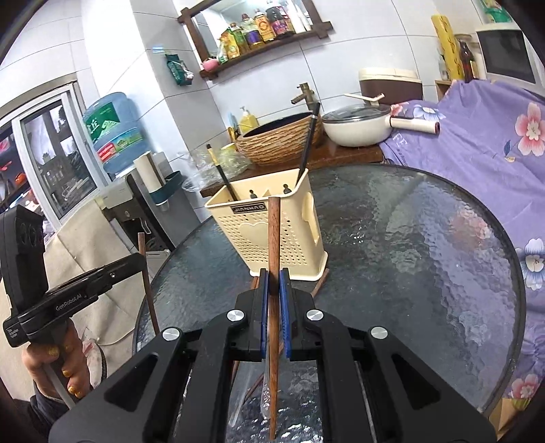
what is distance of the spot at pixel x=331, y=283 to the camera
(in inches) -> 11.7 inches.
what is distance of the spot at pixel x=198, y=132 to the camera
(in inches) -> 38.3 inches.
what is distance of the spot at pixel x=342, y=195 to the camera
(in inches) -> 19.2 inches.
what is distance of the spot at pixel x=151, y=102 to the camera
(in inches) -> 30.4 inches.
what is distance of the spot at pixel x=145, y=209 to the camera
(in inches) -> 32.3 inches.
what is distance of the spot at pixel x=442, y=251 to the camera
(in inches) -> 9.7 inches.
